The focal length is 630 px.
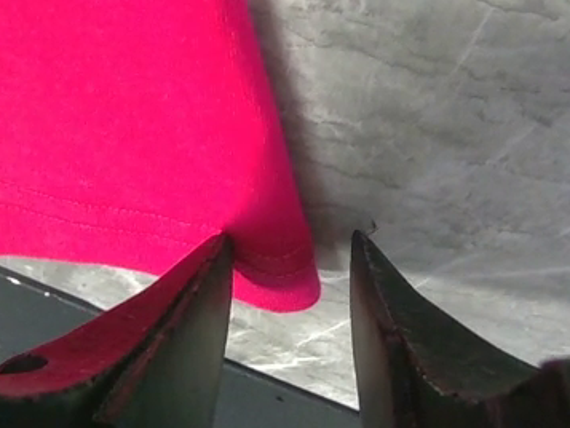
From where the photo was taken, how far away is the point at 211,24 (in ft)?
0.36

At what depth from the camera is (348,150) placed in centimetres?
12.7

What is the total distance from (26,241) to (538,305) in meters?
0.14

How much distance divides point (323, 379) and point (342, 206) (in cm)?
9.0

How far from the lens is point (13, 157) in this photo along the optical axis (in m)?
0.16

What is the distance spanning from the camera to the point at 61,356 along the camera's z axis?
80mm

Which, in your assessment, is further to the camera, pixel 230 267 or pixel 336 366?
pixel 336 366

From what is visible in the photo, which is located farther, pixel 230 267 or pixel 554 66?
pixel 230 267

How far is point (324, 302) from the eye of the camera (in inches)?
6.86

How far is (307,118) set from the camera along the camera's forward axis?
4.87 inches

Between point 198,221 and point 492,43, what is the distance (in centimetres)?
8.3

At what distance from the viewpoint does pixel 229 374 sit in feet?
0.76

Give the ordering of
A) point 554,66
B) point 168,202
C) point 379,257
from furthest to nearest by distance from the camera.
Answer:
point 168,202 > point 379,257 > point 554,66

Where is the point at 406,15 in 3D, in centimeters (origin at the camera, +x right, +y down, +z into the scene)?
(2.0, -3.2, 9.9)

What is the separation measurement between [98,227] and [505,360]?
11.8cm

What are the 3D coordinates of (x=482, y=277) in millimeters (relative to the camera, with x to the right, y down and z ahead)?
(45, 14, 143)

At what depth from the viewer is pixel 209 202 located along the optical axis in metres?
0.15

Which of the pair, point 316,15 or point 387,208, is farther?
point 387,208

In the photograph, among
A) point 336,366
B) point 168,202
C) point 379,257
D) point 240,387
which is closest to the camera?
point 379,257

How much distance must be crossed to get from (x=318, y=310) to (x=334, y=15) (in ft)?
0.32

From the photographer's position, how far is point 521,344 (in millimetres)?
158

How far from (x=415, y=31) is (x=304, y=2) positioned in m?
0.02

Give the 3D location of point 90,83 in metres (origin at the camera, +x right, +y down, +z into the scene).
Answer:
(-0.041, -0.027, 0.131)
